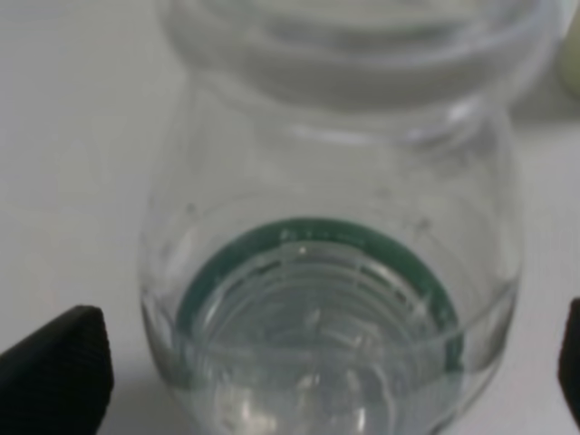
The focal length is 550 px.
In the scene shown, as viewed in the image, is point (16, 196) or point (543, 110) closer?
point (16, 196)

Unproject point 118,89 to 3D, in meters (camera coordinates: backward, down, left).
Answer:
(-0.187, -0.044, 0.060)

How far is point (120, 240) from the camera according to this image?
147mm

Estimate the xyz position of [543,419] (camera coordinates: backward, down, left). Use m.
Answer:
(-0.129, 0.046, -0.058)

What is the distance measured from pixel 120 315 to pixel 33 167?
58mm

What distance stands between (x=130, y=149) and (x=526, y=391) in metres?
0.128

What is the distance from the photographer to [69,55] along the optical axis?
0.655ft

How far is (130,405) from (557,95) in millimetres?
187

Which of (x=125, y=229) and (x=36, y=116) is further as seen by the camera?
(x=36, y=116)

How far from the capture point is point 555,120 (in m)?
0.202

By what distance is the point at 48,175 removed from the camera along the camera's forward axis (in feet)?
0.527

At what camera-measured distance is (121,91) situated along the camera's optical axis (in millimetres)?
186

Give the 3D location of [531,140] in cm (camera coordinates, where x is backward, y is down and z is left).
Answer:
(-19.5, -2.8, -8.3)

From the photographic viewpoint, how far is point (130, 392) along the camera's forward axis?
12.3 cm

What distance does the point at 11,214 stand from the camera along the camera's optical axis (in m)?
0.150

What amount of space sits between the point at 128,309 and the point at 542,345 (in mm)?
105

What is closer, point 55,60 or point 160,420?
point 160,420

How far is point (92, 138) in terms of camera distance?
17.1 centimetres

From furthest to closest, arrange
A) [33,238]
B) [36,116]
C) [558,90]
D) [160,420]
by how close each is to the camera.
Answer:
[558,90]
[36,116]
[33,238]
[160,420]

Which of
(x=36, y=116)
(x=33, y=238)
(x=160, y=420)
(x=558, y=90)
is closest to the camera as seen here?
(x=160, y=420)

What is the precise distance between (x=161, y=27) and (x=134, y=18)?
11mm

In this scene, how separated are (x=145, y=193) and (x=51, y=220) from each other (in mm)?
26

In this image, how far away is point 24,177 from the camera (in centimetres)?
16.0
